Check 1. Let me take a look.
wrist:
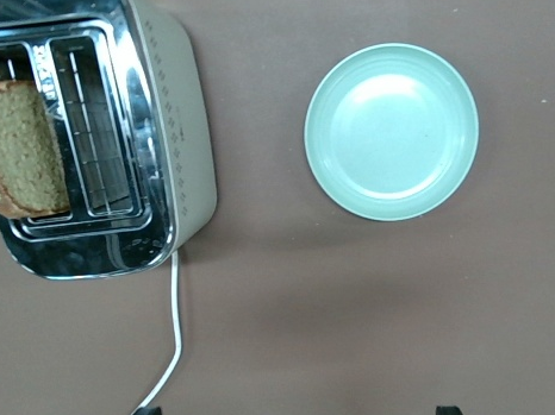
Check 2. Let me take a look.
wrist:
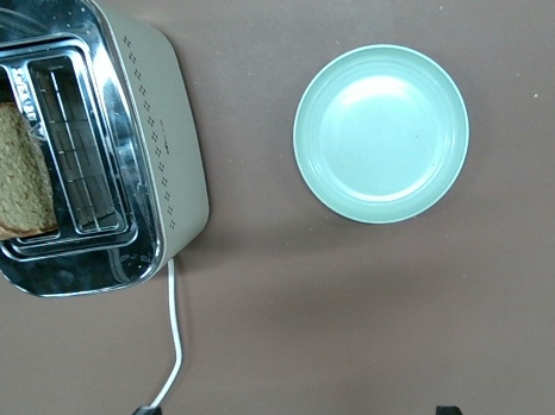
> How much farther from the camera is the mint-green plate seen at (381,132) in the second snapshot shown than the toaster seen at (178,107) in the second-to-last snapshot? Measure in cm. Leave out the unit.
11.4
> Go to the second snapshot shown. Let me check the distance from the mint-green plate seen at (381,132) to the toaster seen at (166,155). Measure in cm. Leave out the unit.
24.5
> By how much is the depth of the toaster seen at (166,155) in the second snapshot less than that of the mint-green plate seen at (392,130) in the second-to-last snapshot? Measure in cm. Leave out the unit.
12.0
